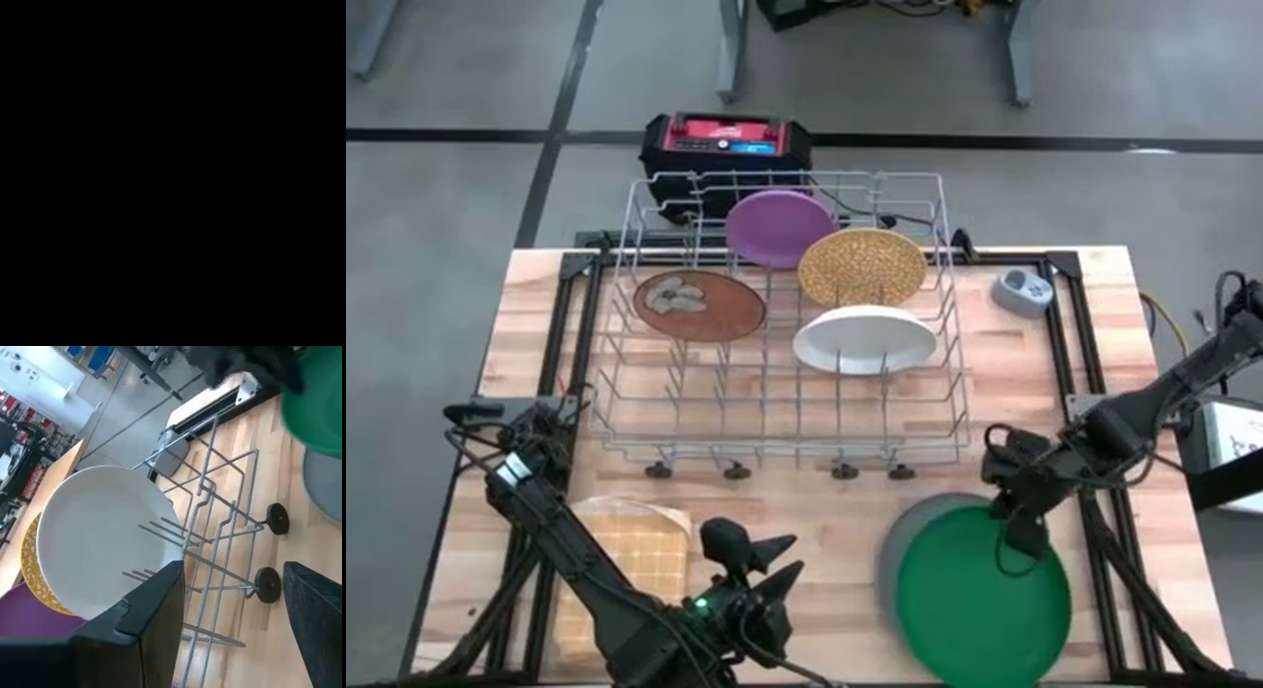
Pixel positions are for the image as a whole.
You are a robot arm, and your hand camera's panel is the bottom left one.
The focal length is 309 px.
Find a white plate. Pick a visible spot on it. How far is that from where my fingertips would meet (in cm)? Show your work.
Where the fingertips would meet: at (235, 573), depth ≈ 11.0 cm
White plate: at (99, 559), depth ≈ 43.3 cm
Forward = object depth − fingertip depth = 43.3 − 11.0 = 32.3 cm
Right of the fingertips ≈ -16.0 cm
Down from the fingertips ≈ 3.7 cm
Distance = √(forward² + right² + down²) = √(32.3² + (-16.0)² + 3.7²) = 36.2 cm
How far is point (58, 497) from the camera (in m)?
0.392
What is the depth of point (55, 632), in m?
0.580
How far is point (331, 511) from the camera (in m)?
0.381
